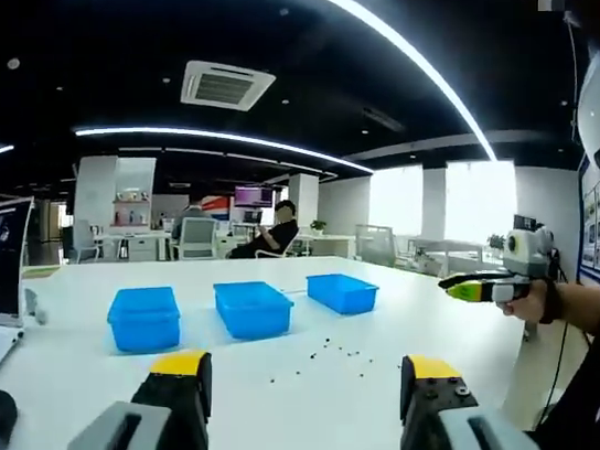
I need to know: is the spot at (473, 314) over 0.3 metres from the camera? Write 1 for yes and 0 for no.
1
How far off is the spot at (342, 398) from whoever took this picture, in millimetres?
It's roughly 204 millimetres from the lens.
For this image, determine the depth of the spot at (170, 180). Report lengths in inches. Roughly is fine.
About 174 inches from the camera.
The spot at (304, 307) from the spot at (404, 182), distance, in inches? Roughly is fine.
174 inches or so.
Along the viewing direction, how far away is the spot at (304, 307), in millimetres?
Close to 514 millimetres.
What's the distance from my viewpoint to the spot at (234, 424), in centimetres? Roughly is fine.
It's 15 centimetres away.
